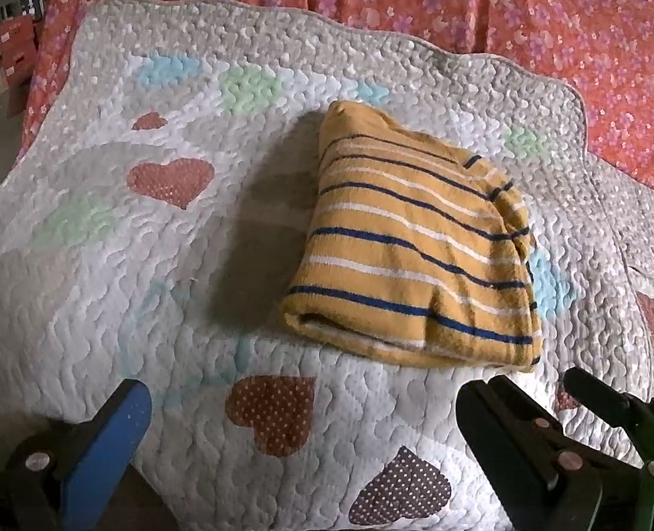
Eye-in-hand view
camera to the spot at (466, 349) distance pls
21.7 cm
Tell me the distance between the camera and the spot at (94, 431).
7.0 cm
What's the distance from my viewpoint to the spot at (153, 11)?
38.9 cm
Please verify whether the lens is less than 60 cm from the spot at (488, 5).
yes
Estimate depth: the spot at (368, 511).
21.6 cm
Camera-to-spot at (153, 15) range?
39.2 cm
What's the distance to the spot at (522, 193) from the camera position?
41.7 cm
